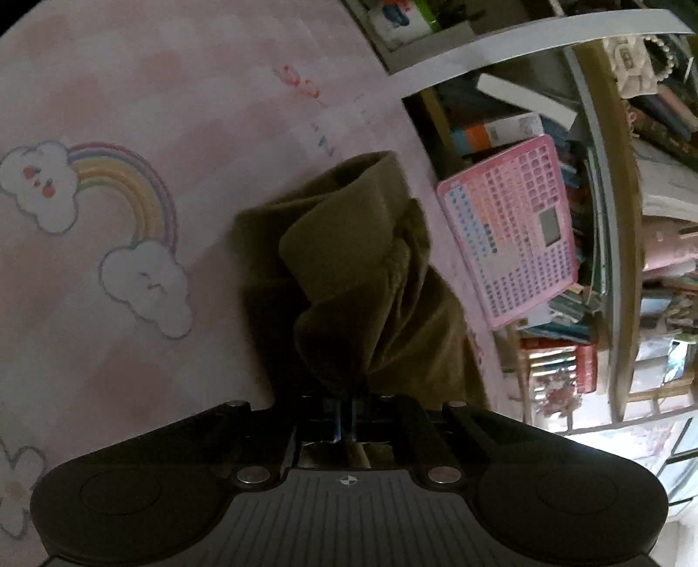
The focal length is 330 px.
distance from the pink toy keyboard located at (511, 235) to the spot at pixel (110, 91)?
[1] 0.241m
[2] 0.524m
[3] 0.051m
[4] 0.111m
2
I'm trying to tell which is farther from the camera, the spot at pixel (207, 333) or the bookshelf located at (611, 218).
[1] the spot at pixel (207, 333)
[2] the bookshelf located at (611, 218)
2
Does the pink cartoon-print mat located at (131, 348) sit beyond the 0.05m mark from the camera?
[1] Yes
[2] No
1
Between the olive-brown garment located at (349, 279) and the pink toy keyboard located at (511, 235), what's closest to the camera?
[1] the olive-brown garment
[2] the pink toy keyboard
1
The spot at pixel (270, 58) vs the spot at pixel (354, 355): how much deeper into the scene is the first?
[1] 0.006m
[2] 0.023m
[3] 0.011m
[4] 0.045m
4
